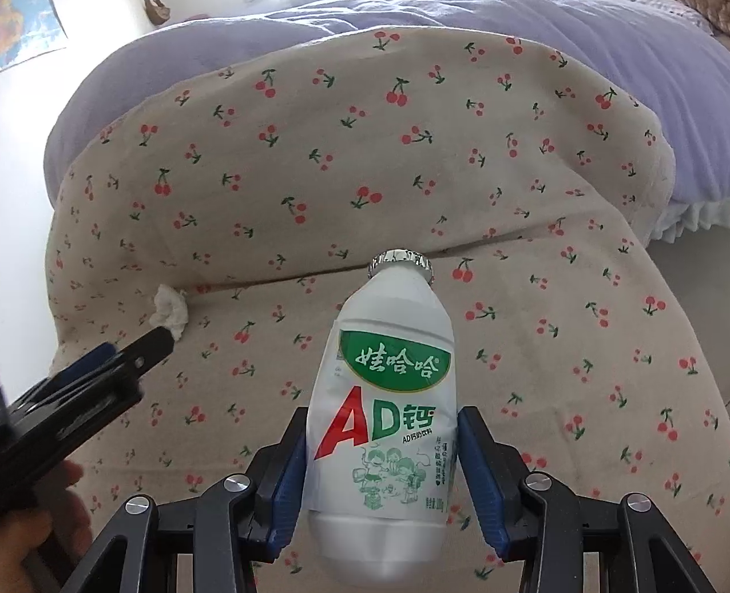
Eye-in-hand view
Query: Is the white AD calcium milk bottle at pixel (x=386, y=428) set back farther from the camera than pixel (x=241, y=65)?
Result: No.
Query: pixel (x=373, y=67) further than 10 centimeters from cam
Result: Yes.
